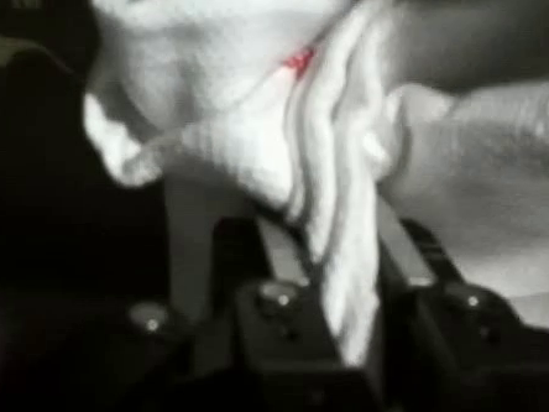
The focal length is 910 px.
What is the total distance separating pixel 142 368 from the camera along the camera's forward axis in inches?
4.48

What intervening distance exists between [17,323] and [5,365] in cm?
1.2

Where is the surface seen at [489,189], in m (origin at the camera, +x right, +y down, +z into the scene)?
(0.036, -0.003, 0.161)

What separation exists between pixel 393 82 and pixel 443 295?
4.4 cm

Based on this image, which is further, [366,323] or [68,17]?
[68,17]

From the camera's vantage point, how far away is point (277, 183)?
0.15 m

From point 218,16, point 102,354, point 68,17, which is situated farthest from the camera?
point 68,17

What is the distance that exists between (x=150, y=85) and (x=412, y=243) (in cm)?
5.0

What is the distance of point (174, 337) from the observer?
123mm

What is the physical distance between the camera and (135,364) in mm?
114

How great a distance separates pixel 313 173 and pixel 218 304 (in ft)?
0.09

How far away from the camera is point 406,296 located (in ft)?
0.46

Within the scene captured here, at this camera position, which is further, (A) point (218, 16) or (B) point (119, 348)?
(A) point (218, 16)

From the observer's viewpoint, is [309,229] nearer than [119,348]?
No

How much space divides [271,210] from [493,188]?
1.48 inches

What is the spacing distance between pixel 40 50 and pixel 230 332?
92 millimetres

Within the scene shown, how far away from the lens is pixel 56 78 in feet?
0.64

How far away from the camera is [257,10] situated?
0.487 feet

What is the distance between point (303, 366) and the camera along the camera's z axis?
10.9 centimetres

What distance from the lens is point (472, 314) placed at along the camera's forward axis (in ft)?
0.43

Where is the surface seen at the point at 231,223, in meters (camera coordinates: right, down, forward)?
(-0.008, 0.003, 0.159)

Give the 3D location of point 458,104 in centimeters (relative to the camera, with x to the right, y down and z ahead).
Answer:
(3.1, -1.7, 15.9)

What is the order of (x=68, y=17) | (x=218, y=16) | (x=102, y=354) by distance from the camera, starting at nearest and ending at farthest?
(x=102, y=354) → (x=218, y=16) → (x=68, y=17)
